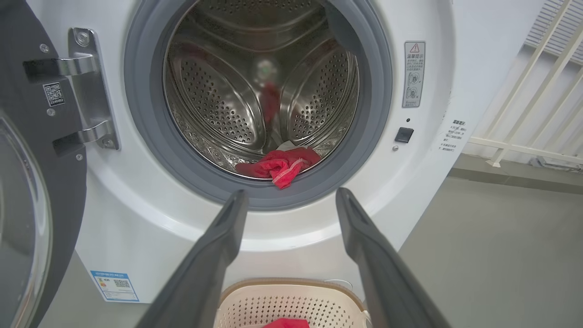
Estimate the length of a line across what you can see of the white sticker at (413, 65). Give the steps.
Actual size ≈ 8.2 cm
Opposite edges: (412, 107), (415, 41)
Size in the image = √((415 - 412)² + (107 - 41)²) = 66 px
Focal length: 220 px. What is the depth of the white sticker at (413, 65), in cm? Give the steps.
Distance = focal length · actual size / size in the image = 220 · 8.2 / 66 = 27.3 cm
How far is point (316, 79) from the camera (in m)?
0.604
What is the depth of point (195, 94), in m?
0.625
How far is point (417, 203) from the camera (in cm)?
38.5
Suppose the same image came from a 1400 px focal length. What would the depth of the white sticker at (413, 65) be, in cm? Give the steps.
Distance = focal length · actual size / size in the image = 1400 · 8.2 / 66 = 173.9 cm
